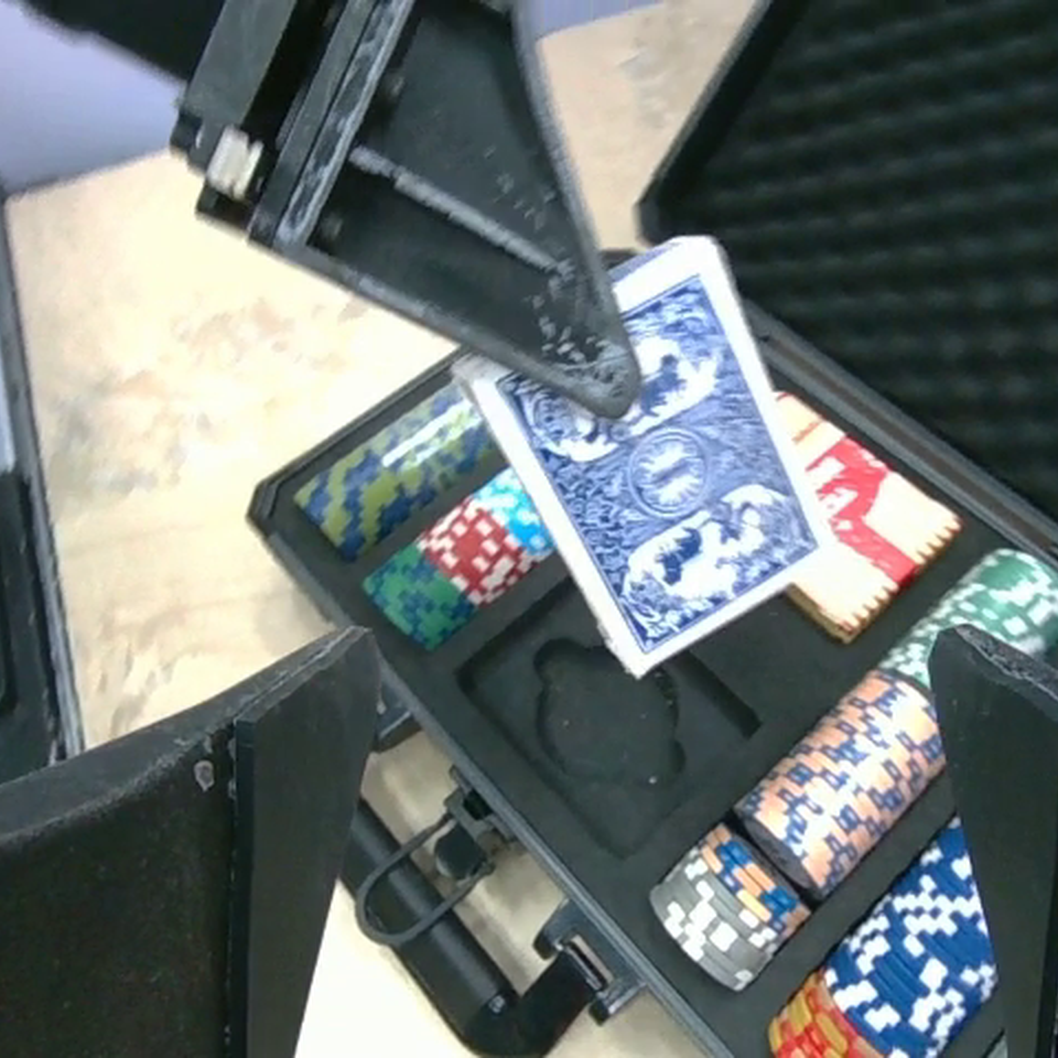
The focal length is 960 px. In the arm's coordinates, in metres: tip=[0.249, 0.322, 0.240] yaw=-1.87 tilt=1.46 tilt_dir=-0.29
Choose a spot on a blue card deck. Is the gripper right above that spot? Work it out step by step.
Blue card deck: pixel (684, 452)
Spot straight below the gripper: (682, 889)
Offset right in the picture: about 0.004 m
Offset up in the picture: about 0.081 m
Picture right, in the arm's axes = (cos(yaw), sin(yaw)) = (cos(-1.87), sin(-1.87)) = (-0.295, -0.956)
Picture up, in the arm's axes = (-sin(yaw), cos(yaw)) = (0.956, -0.295)
Move = offset right * picture right + offset up * picture up = 0.004 * (-0.295, -0.956) + 0.081 * (0.956, -0.295) = (0.076, -0.028) m
New position = tip + move = (0.249, 0.322) + (0.076, -0.028) = (0.325, 0.294) m
Distance to move = sqrt(0.076^2 + (-0.028)^2) = 0.081 m
Lined up (within 0.02 m)? 0.081 >= 0.02, so no
